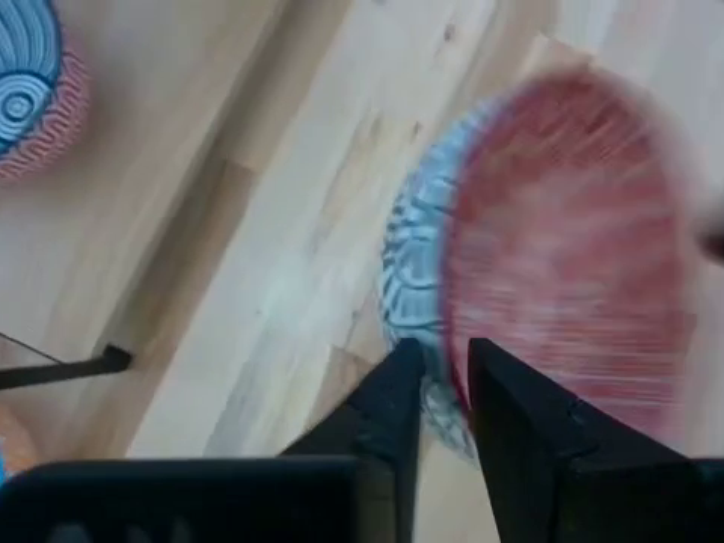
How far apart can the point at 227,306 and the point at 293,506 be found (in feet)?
1.014

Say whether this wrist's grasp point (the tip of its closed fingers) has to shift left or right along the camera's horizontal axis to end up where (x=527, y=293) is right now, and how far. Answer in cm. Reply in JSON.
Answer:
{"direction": "right", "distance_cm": 3.5}

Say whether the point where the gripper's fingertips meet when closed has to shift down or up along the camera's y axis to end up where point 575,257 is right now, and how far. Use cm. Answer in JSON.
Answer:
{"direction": "up", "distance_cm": 2.5}

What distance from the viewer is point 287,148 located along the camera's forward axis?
345 mm

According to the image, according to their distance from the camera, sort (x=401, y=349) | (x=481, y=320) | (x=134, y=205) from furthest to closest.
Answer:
1. (x=134, y=205)
2. (x=481, y=320)
3. (x=401, y=349)

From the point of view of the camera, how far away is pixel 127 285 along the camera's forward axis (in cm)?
29.4

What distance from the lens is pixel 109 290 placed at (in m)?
0.293

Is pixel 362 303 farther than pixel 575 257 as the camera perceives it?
Yes

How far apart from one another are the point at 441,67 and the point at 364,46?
57mm

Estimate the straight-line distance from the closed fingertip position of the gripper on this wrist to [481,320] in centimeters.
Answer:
4.3

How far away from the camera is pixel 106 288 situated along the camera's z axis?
0.294 metres

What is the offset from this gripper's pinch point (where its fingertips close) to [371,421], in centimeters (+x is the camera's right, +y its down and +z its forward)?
(-1.7, 0.0, -4.1)

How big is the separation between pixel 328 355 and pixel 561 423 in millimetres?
266

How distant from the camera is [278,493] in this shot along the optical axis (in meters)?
0.036

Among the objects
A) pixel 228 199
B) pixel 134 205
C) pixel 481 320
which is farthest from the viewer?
pixel 228 199

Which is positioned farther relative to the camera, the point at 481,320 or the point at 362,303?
the point at 362,303

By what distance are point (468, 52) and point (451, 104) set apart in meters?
0.042

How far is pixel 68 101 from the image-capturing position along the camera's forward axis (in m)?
0.292

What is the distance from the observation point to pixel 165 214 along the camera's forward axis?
0.299 m

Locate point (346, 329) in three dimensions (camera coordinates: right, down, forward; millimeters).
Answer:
(-10, 39, 326)

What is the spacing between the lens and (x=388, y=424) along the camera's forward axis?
0.066m

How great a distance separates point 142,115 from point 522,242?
25.4cm

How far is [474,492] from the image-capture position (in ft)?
1.006

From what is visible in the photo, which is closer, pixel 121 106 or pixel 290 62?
pixel 121 106

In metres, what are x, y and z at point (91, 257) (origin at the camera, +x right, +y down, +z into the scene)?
(-0.157, -0.008, 0.297)

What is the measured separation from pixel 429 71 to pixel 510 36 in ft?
0.214

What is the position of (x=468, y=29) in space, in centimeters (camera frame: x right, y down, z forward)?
(7.7, -17.5, 34.8)
